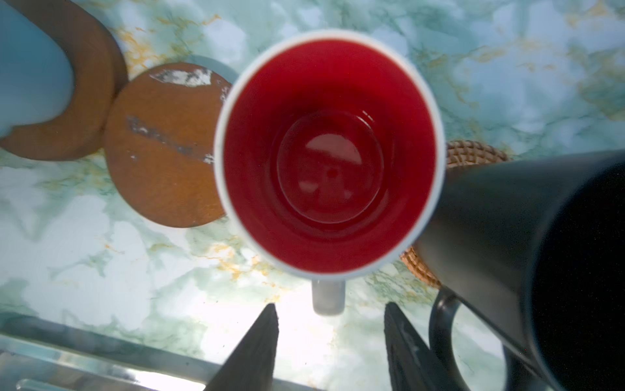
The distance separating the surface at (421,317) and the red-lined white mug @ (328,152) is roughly 14 cm.
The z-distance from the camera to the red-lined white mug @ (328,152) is 15 cm.
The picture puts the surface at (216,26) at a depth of 16 cm.
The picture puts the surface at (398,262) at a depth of 17 cm.
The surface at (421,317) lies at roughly 17 cm from the camera.
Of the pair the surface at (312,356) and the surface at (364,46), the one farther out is the surface at (312,356).
